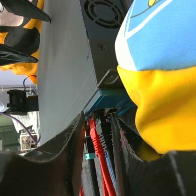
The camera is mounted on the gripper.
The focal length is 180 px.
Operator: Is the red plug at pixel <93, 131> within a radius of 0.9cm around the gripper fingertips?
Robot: no
